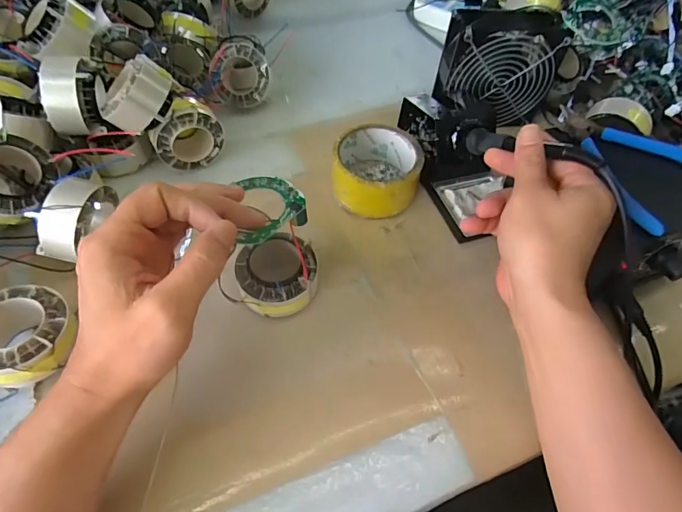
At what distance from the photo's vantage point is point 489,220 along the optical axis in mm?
339

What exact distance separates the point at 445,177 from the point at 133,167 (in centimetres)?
31.2

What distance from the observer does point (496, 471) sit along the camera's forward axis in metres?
0.312

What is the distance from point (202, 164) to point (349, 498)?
0.339 meters

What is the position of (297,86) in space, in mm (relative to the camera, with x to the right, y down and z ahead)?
(-55, -220, 578)

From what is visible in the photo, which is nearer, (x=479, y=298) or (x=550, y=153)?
(x=550, y=153)

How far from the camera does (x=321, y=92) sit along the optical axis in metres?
0.563

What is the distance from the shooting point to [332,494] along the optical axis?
29.6 cm

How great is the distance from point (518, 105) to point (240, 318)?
1.260ft

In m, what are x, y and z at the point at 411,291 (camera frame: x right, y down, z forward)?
(0.063, 0.032, 0.388)

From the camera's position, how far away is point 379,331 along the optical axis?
14.76 inches

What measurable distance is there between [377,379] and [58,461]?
0.709 feet

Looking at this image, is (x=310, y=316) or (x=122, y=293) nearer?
(x=122, y=293)

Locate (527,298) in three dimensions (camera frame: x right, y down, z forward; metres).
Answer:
(0.126, 0.029, 0.292)

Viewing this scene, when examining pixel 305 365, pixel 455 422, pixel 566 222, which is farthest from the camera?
pixel 305 365

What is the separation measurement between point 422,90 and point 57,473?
517 millimetres

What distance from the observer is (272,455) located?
0.332m

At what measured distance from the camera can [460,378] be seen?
0.343m

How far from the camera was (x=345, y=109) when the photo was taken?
53.0cm

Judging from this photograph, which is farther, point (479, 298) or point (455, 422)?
point (479, 298)

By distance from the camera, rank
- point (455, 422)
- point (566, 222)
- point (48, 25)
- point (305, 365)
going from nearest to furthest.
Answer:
point (566, 222), point (455, 422), point (305, 365), point (48, 25)

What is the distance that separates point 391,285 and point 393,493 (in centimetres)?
16.5

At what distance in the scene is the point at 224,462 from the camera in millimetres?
318
